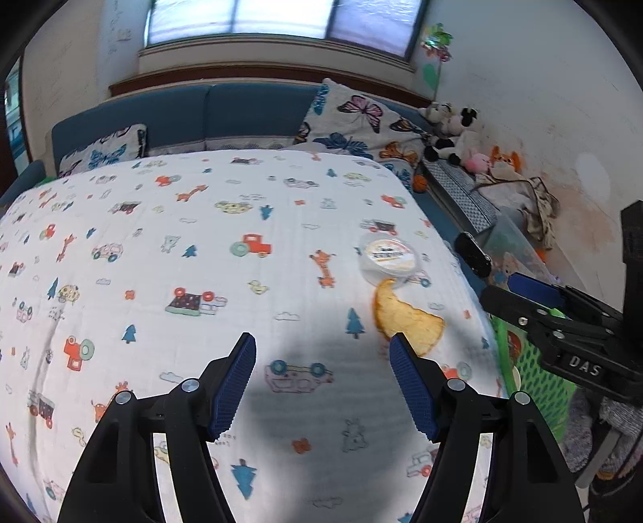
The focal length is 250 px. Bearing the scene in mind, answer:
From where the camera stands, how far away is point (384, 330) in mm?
212

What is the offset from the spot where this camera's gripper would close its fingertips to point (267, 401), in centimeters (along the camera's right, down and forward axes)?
(-4.0, 6.2, 3.6)

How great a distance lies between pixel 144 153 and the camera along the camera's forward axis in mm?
865

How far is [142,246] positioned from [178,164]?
207mm

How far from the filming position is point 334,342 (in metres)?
0.210

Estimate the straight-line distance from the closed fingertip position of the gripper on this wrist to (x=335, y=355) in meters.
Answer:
0.081

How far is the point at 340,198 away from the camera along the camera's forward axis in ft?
1.172

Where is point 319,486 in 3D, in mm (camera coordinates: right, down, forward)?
(-1, 153, 129)

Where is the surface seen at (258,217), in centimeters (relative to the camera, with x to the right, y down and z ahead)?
(-7.8, -7.0, 29.5)

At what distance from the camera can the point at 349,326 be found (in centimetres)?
22.3

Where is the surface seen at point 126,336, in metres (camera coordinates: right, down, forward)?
(-0.175, 0.056, 0.167)

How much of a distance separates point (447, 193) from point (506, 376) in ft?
3.266

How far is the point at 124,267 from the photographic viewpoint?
8.23 inches

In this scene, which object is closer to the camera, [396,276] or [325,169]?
[396,276]

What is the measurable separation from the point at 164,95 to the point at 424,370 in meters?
1.318

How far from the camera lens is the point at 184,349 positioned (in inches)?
6.97

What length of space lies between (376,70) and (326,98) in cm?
95.6

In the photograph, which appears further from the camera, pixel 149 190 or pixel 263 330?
pixel 149 190

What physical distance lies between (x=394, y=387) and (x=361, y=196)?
0.286 metres

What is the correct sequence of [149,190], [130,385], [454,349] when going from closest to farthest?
1. [130,385]
2. [454,349]
3. [149,190]

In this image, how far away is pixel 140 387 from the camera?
0.145 m

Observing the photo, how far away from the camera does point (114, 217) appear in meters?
0.251

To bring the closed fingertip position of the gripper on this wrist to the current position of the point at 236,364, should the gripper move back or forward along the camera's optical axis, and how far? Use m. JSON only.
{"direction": "back", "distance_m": 0.046}

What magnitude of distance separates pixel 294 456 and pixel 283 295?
14.3 cm

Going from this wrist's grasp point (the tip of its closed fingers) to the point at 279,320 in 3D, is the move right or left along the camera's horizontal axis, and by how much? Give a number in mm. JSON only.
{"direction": "left", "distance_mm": 36}

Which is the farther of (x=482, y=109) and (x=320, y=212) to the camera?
(x=482, y=109)

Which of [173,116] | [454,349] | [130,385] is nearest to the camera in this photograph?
[130,385]
